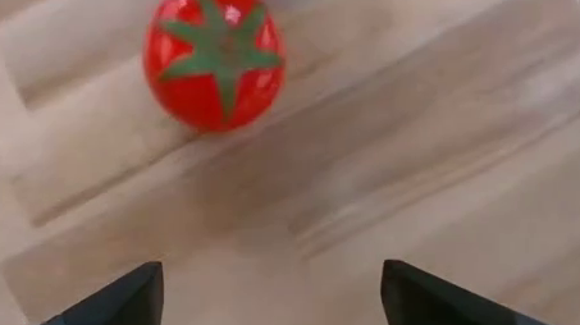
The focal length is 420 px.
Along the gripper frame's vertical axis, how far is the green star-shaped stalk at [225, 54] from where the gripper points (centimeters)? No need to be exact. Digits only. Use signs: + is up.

5

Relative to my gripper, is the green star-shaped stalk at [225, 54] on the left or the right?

left

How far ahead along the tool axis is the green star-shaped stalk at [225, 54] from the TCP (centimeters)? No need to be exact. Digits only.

5

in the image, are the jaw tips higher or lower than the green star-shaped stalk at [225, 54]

lower

